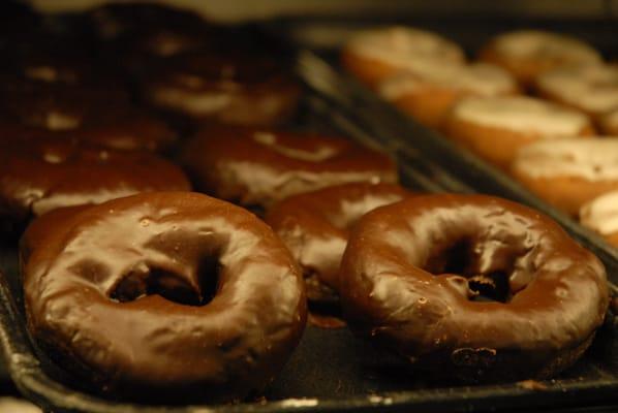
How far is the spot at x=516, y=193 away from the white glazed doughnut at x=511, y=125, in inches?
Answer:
3.6 in
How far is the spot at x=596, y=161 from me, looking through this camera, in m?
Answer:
0.728 m
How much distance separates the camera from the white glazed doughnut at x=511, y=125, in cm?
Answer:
77.5 cm
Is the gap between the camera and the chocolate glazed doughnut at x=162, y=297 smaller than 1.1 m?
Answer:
yes
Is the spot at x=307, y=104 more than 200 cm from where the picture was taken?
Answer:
no
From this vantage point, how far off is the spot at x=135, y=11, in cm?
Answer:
92.0 cm
